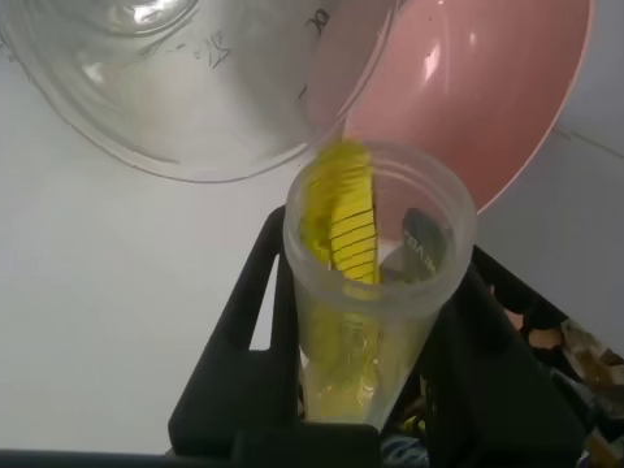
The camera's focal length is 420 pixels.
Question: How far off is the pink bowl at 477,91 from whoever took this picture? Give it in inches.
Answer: 9.8 inches.

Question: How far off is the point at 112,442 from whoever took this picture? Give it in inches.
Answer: 12.6 inches.

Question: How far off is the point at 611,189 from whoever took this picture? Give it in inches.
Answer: 14.6 inches.

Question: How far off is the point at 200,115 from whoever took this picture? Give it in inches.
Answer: 8.0 inches.

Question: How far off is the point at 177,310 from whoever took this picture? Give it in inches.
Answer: 10.7 inches.

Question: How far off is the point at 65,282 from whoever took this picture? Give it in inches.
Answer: 8.5 inches.

